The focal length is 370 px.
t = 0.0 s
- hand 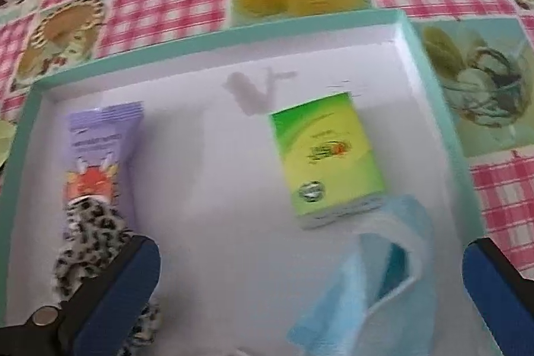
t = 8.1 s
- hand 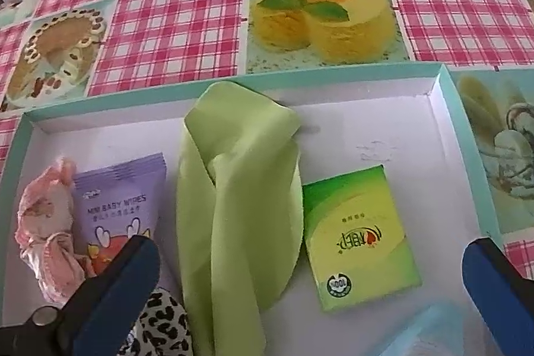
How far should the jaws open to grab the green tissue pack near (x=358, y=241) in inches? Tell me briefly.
My estimate is 1.8 in.
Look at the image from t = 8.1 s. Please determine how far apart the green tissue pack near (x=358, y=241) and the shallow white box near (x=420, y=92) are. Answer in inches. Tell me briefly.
About 4.3 in.
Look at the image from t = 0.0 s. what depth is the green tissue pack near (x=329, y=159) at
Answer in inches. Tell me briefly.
The depth is 7.3 in.
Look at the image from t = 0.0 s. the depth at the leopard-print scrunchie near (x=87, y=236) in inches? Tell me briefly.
The depth is 5.4 in.
